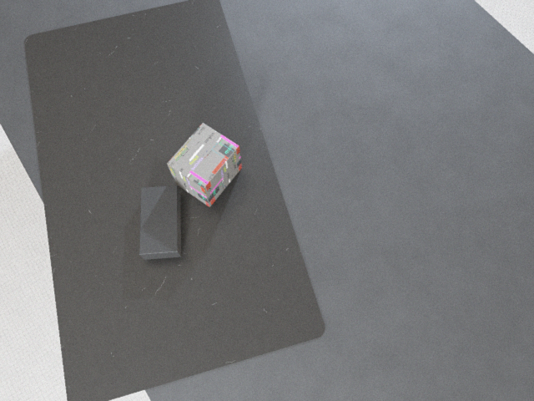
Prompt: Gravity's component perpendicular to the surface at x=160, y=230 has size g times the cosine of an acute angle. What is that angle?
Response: 0°

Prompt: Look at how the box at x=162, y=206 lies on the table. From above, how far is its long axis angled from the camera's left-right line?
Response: 86°

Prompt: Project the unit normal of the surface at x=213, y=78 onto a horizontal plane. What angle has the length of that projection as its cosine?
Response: 90°

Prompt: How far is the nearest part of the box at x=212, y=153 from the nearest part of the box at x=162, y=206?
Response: 0.008 meters

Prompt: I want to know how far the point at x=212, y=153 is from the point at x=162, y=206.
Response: 0.118 meters

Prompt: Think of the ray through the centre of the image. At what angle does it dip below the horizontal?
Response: 68°

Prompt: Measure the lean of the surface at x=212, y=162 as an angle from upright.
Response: 90°

